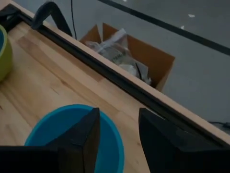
The camera is separated from the open cardboard box seen at x=134, y=53 by 23.0 in.
Depth comparison of point x=170, y=117 and point x=163, y=157: the farther is point x=170, y=117.
The Euclidean distance from the open cardboard box seen at x=134, y=53 to point x=156, y=28 measures 42.3 in.
A string stretched from point x=170, y=117 to point x=163, y=157 would measure 8.9 in.
The photo places point x=174, y=131 at a depth of 2.8 in.
distance from point x=174, y=131 to point x=64, y=99 is roughly 11.7 in
